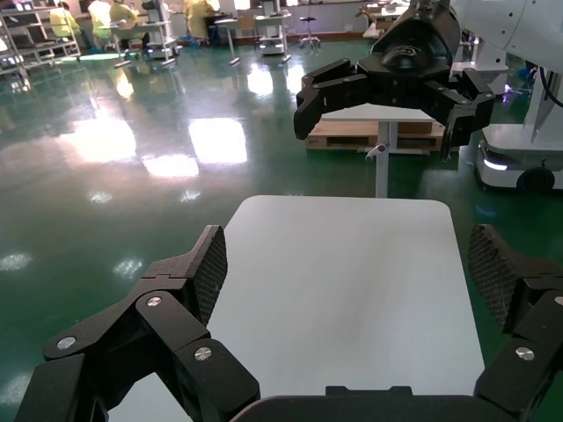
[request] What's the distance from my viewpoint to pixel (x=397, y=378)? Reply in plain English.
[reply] The range from the camera to pixel (x=397, y=378) is 0.541 m.
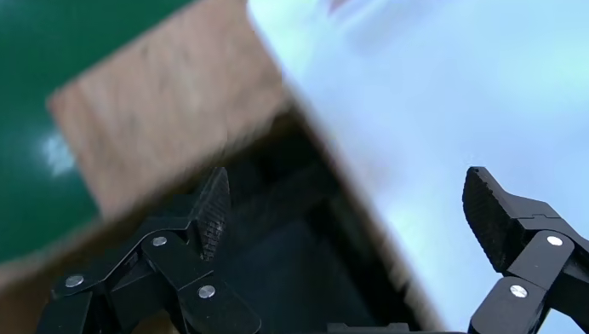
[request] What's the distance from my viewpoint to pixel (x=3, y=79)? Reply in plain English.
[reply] The range from the camera to pixel (x=3, y=79) is 0.377 m.
